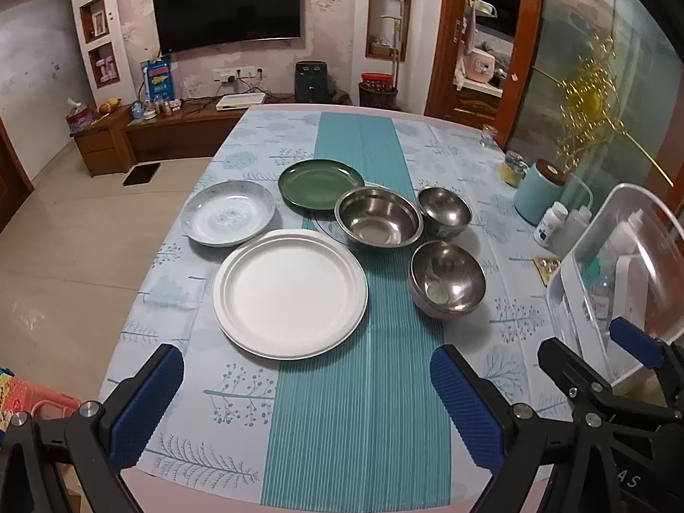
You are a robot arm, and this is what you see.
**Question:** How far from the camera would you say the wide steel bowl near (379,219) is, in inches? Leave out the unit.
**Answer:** 20.5

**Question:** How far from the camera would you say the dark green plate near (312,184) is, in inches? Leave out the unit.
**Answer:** 23.3

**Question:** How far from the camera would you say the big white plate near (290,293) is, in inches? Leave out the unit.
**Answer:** 17.0

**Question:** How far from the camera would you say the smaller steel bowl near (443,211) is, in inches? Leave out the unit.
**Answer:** 19.7

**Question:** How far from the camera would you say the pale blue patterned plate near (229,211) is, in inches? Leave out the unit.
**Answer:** 21.3

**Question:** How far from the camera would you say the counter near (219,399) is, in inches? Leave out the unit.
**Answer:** 13.0

